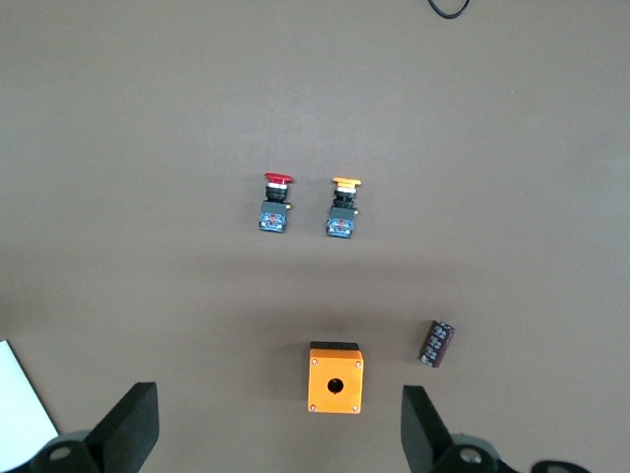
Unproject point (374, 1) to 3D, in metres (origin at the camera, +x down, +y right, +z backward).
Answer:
(-0.314, 0.080, -0.558)

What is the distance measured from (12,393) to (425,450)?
2.190ft

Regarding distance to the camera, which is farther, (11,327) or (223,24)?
(11,327)

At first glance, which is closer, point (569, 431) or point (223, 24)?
point (223, 24)

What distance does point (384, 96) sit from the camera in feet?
1.879

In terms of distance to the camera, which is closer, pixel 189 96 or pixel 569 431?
pixel 189 96

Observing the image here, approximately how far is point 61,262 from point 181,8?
0.394m

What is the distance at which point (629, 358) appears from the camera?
2.031 ft

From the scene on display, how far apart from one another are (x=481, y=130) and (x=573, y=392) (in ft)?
1.377

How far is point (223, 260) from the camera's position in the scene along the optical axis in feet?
1.959

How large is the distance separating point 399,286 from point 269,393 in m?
0.253

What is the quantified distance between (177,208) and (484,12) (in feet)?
1.628

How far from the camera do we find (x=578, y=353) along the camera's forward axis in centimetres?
61.7

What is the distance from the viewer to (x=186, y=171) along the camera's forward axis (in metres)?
0.582

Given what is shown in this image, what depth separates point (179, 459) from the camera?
63.2 centimetres

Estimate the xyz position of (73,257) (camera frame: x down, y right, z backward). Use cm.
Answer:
(3.1, -35.0, -59.5)

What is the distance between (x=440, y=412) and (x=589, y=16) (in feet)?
1.949

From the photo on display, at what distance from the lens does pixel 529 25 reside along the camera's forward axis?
564 mm

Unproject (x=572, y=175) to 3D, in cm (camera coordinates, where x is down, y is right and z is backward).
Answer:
(-8.6, 36.3, -58.7)

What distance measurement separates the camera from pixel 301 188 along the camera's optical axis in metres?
0.586

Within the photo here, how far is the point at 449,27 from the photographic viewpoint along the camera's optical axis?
1.847 ft
